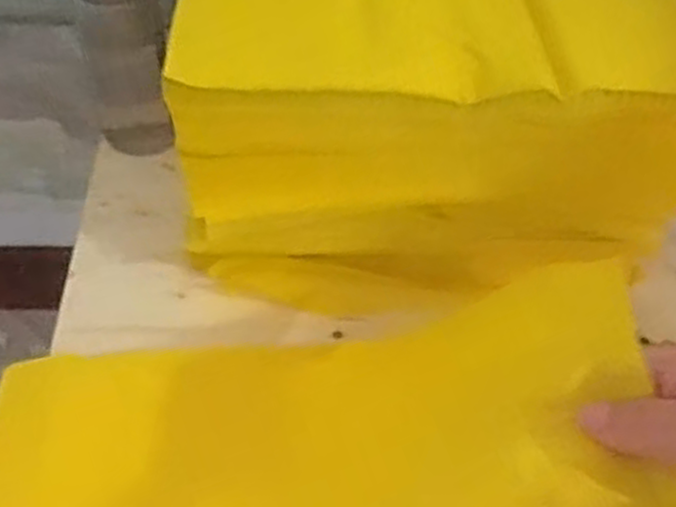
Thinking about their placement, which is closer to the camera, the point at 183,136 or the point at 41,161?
the point at 183,136

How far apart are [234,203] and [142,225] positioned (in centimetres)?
16.5

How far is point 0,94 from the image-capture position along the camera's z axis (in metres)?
0.935

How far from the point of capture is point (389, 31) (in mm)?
533

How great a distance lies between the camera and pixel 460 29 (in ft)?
1.757

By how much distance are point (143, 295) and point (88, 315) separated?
4.5 cm

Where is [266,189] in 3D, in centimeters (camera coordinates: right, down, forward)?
(-4.9, -4.3, 55.1)

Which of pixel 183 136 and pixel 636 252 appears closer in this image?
pixel 183 136

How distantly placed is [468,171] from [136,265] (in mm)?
285

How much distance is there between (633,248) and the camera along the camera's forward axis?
1.983 feet

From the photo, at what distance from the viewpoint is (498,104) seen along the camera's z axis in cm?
50.1

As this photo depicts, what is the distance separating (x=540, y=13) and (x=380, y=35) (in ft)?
0.375

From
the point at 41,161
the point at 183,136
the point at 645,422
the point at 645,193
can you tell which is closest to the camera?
the point at 645,422

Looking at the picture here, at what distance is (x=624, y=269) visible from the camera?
0.632 meters

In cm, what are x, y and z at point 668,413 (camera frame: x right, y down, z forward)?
(11.8, 5.7, 26.6)

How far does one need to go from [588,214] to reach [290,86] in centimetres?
24.7

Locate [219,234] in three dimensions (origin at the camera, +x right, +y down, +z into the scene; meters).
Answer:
(-0.083, -0.012, 0.562)

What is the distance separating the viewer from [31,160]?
997 millimetres

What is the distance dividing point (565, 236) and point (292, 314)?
0.730ft

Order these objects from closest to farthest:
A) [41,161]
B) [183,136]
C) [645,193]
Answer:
[183,136] → [645,193] → [41,161]

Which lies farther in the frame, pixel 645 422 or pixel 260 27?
pixel 260 27

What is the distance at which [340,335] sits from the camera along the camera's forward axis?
2.003ft

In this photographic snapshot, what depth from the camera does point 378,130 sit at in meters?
0.519
